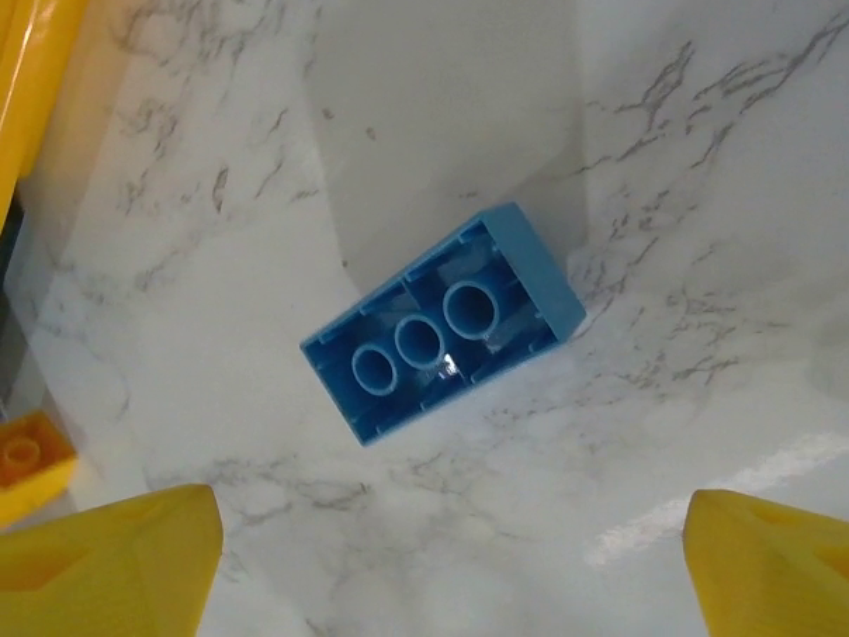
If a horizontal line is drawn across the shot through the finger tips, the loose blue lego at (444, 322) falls above it.
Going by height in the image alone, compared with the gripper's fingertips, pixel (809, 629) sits lower.
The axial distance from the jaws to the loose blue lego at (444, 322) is 4.2 centimetres.
